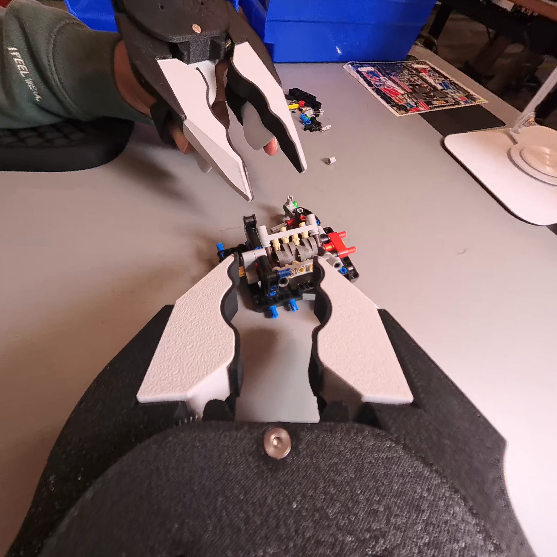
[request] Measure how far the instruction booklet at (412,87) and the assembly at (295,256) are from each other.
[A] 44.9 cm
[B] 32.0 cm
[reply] [A] 44.9 cm
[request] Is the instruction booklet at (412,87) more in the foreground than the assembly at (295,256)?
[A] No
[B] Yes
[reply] [A] No
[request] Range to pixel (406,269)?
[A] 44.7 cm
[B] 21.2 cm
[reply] [B] 21.2 cm
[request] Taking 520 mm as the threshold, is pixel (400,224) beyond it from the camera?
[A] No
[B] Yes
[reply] [A] No
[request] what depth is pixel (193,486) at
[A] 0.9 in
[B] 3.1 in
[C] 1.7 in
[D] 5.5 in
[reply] [C] 1.7 in
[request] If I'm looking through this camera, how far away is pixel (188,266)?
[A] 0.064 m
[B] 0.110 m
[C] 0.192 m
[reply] [C] 0.192 m
